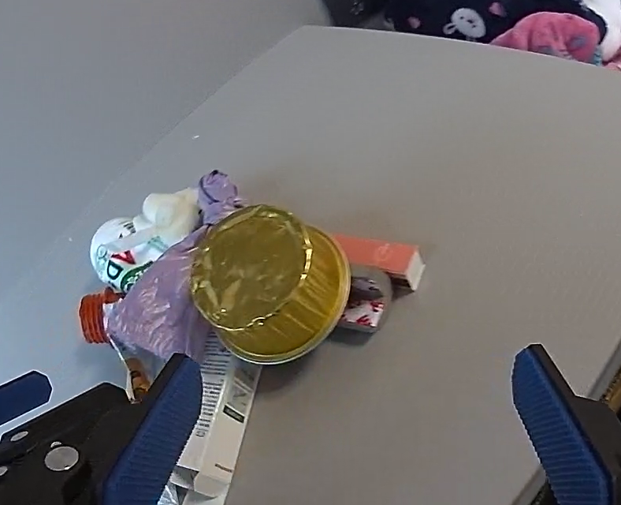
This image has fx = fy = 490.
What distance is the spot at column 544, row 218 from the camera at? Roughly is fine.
0.26 meters
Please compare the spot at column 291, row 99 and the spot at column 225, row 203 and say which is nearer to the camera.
The spot at column 225, row 203
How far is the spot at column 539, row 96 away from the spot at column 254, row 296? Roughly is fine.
0.26 meters
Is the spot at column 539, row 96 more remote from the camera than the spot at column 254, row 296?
Yes
